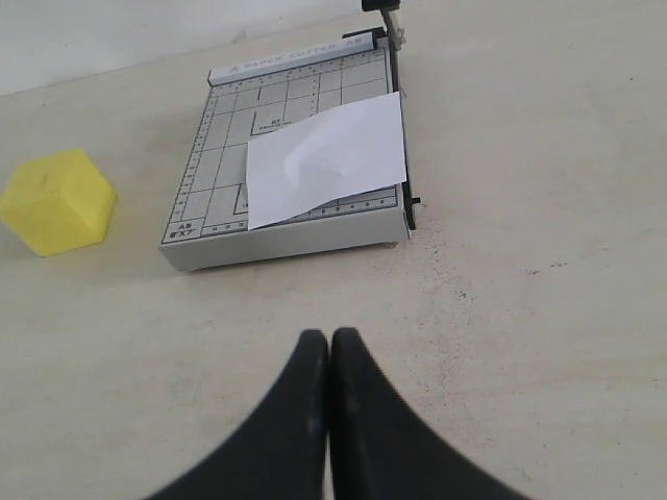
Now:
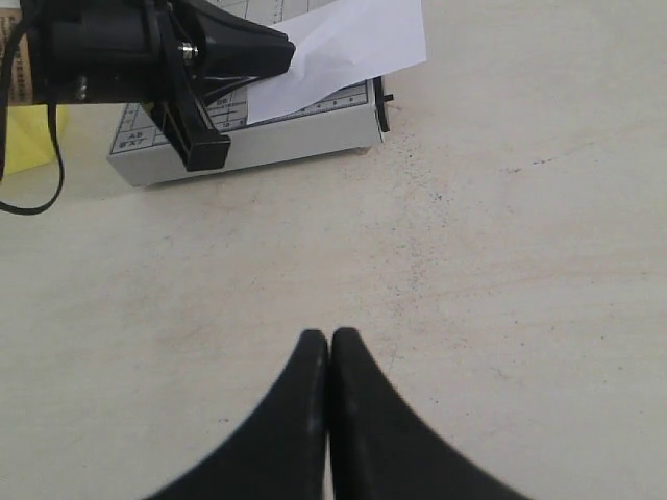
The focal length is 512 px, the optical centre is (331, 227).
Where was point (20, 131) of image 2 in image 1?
[77, 216]
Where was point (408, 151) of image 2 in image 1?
[433, 247]
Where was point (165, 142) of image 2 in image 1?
[211, 234]
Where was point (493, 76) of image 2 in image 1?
[511, 178]
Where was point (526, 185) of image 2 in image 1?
[545, 288]
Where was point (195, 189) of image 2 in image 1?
[235, 274]
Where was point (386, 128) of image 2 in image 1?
[413, 227]
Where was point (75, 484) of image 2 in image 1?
out of view
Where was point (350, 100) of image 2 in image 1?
[381, 202]
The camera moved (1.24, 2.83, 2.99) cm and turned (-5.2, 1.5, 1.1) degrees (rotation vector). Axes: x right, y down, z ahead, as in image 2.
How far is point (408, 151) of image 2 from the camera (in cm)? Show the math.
Same point in image 1: (433, 247)
Lens distortion: small
Without the rotation = (433, 247) rotated by (5.2, -1.5, -1.1) degrees = (419, 199)
Parallax in y = 199 − 151 = 48 px
Pixels from centre = 199 − 227 = -28 px
Depth = (focal length × move down − pixels from centre × move ahead) ÷ parallax = (512 × 2.83 − (-28) × 2.99) ÷ 48 = (1448.96 − (-83.72)) ÷ 48 = 1532.68 ÷ 48 = 31.9 cm
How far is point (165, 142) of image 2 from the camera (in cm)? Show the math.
Same point in image 1: (211, 234)
Lens distortion: small
Without the rotation = (211, 234) rotated by (5.2, -1.5, -1.1) degrees = (196, 190)
Parallax in y = 190 − 142 = 48 px
Pixels from centre = 190 − 227 = -37 px
Depth = (focal length × move down − pixels from centre × move ahead) ÷ parallax = (512 × 2.83 − (-37) × 2.99) ÷ 48 = (1448.96 − (-110.63)) ÷ 48 = 1559.59 ÷ 48 = 32.5 cm
